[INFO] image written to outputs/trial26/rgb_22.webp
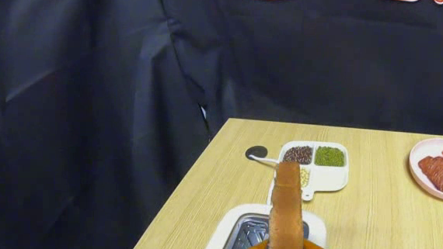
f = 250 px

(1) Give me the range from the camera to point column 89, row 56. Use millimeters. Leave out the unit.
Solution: 674
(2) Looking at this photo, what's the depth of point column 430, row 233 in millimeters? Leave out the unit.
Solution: 296
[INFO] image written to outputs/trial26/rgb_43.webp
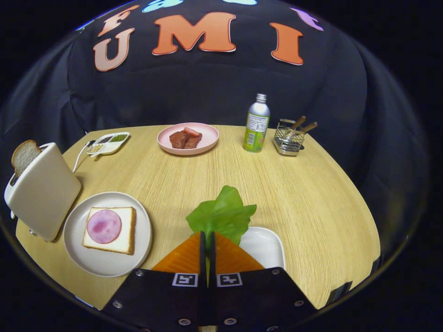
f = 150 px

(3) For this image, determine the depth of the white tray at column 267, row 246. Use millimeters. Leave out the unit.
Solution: 210
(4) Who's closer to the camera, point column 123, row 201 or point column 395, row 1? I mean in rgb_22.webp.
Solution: point column 395, row 1
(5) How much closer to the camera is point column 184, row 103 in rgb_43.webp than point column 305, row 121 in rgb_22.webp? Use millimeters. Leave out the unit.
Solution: 209
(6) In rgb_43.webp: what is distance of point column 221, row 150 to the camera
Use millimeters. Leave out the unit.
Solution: 480
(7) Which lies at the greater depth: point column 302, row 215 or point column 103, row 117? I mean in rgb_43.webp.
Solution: point column 103, row 117
